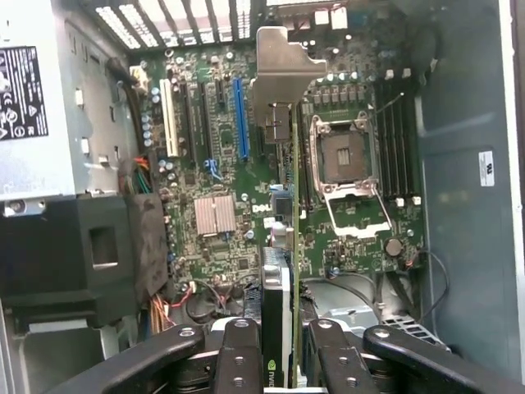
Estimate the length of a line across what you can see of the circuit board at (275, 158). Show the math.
Physical span: about 31.0 cm
Edges: (155, 177), (415, 136)
Span in the image = sqrt((415 - 155)^2 + (177 - 136)^2) = 263 px
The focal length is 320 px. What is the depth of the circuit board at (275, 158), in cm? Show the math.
Depth = focal length * physical span / span in the image = 320 * 31.0 / 263 = 37.7 cm
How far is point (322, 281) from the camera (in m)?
0.385
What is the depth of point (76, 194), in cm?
23.4
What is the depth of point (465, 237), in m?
0.314
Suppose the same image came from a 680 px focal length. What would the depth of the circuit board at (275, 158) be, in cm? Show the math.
Depth = focal length * physical span / span in the image = 680 * 31.0 / 263 = 80.2 cm
